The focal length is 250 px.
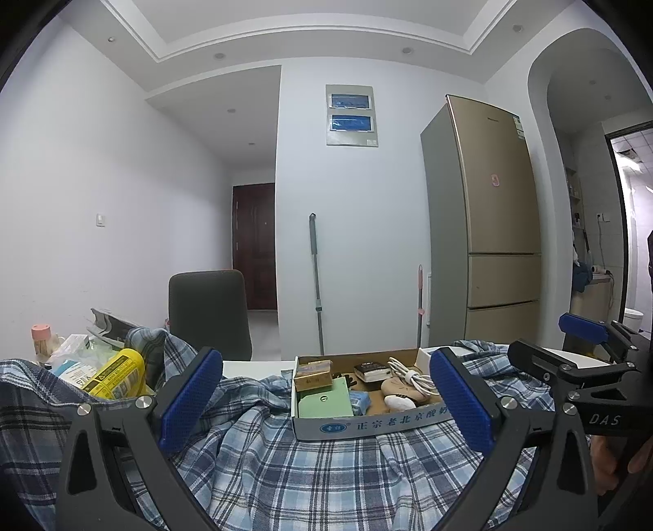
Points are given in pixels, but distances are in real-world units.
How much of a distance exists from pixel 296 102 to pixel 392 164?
782 millimetres

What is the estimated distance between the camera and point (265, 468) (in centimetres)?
21.1

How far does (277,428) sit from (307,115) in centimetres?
168.6

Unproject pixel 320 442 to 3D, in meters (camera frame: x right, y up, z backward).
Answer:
(-0.006, -0.208, -0.263)

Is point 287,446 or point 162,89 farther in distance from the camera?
point 162,89

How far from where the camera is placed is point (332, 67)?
4.489 ft

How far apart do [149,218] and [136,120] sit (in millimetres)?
930

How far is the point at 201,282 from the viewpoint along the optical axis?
0.962 meters

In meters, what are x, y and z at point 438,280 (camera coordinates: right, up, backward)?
(0.663, -0.026, -1.384)

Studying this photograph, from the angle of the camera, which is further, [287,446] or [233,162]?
[233,162]

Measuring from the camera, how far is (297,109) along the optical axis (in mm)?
1403

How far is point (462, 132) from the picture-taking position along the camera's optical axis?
937 mm

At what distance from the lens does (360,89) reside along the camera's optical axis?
4.542ft

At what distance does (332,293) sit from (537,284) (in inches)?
47.73

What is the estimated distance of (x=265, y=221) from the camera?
13.258 feet

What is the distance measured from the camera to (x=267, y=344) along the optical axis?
2793 millimetres

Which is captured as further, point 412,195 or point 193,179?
point 193,179

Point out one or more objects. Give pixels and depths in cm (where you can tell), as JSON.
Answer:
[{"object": "yellow packet", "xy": [118, 378]}, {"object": "shallow cardboard tray", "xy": [347, 427], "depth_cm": 26.2}, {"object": "fridge", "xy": [494, 253], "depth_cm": 98.6}, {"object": "dark chair", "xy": [208, 311], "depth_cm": 99.9}, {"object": "blue plaid shirt", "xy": [310, 470], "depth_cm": 21.3}]
